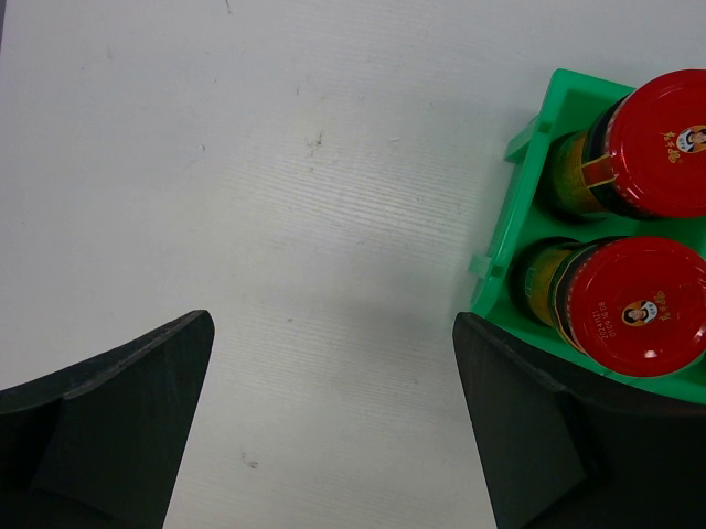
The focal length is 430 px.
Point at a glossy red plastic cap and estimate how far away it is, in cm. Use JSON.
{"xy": [655, 138], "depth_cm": 19.0}
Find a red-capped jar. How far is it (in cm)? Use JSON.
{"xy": [623, 298], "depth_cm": 19.5}
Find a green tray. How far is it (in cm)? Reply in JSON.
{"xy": [577, 98], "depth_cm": 25.3}
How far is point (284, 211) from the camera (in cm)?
35.0
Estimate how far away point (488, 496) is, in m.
0.347
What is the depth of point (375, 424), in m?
0.353
